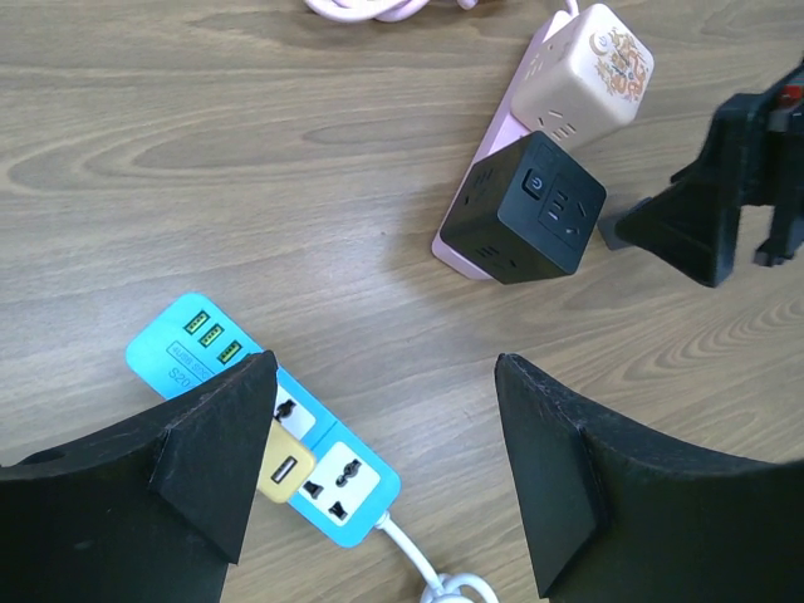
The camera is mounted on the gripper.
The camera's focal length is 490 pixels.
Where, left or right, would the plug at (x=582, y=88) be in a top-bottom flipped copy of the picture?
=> right
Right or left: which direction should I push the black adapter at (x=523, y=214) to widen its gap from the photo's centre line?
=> right
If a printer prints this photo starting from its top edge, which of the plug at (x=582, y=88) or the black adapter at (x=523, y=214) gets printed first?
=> the plug
